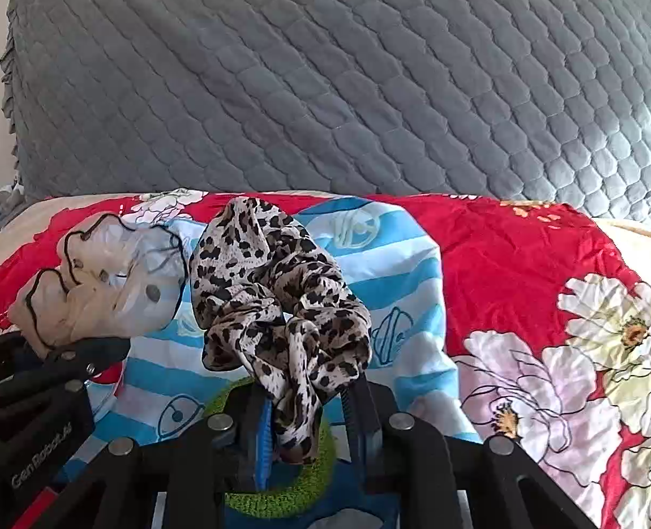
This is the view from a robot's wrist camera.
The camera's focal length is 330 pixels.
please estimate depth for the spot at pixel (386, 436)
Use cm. 7.3 centimetres
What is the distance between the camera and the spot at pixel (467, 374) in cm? 18.5 centimetres
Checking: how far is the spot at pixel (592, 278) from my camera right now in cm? 23.0 centimetres
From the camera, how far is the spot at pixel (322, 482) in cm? 12.5 centimetres
